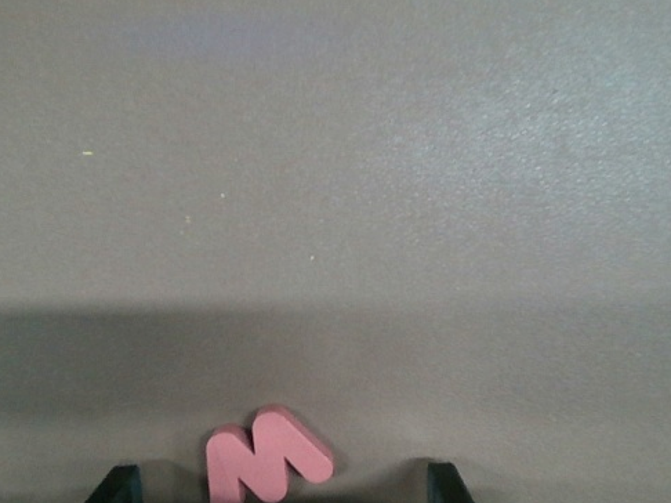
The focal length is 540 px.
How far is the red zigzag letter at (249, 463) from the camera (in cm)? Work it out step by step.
Actual span ≈ 3.2 cm
Opposite edges: (208, 482), (314, 435)
Apparent span = sqrt((314 - 208)^2 + (482 - 435)^2) = 116 px
Distance from the camera = focal length * actual span / apparent span = 540 * 3.2 / 116 = 14.9 cm
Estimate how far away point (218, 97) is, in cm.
14.8
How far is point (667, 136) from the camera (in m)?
0.146
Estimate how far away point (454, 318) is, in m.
0.150
